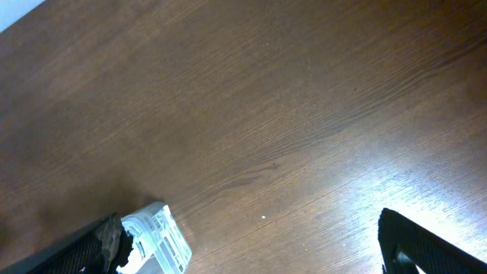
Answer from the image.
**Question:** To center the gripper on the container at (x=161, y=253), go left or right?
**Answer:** Left.

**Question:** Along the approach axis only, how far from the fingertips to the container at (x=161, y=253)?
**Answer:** Approximately 6.0 inches.

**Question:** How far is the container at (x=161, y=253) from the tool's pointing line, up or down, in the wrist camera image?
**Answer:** 7.9 inches down.

